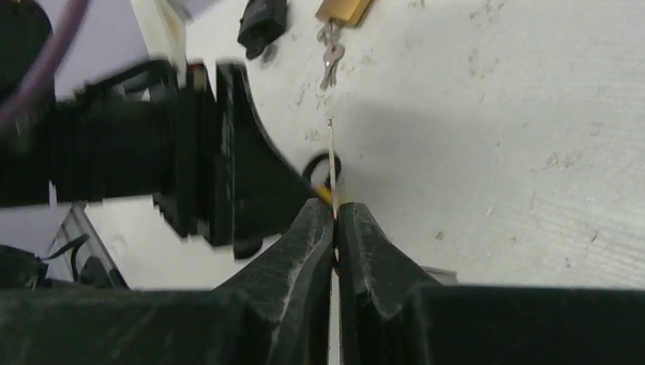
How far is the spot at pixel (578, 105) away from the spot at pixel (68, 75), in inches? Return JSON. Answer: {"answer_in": 28.5}
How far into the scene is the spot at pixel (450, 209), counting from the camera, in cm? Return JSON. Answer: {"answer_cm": 26.7}
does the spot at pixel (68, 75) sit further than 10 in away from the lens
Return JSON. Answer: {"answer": true}
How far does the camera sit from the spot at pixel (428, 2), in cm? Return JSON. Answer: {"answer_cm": 34.2}
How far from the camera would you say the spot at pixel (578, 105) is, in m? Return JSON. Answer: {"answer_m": 0.232}
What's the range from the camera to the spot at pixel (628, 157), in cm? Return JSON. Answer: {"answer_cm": 20.6}
